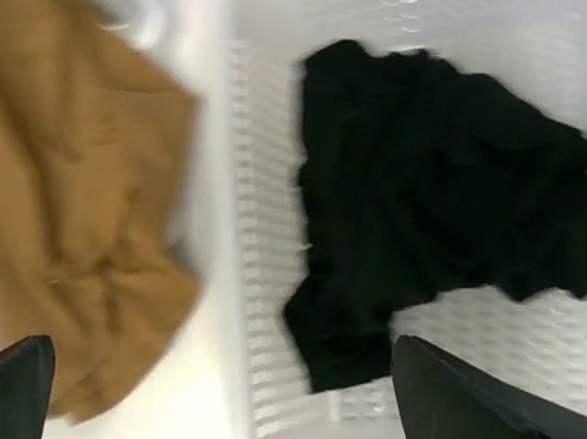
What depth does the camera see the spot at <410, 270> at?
34.0 cm
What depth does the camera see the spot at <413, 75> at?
31.2 cm
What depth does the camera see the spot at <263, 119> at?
39.5 cm
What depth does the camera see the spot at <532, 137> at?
32.5 cm
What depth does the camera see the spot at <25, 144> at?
45.1 cm
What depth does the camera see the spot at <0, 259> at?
45.1 cm
